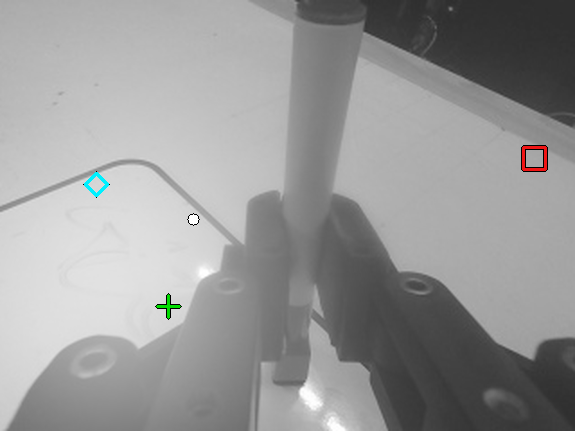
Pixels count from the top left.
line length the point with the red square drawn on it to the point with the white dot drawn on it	22.7 cm
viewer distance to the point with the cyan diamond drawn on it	18.8 cm
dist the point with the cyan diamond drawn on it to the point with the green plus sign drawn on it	8.1 cm
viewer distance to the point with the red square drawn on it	26.5 cm
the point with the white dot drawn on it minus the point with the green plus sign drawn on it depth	3.3 cm
